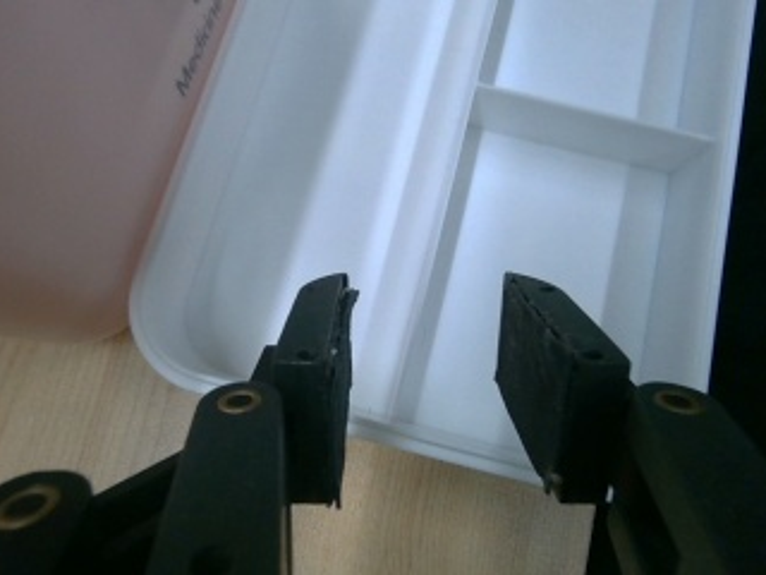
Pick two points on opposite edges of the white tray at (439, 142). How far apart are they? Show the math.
Physical span: about 16.1 cm
Opposite edges: (176, 182), (722, 251)
Span in the image = sqrt((722 - 176)^2 + (251 - 182)^2) = 550 px
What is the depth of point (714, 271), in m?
0.148
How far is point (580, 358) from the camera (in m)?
0.073
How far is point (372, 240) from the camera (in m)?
0.175
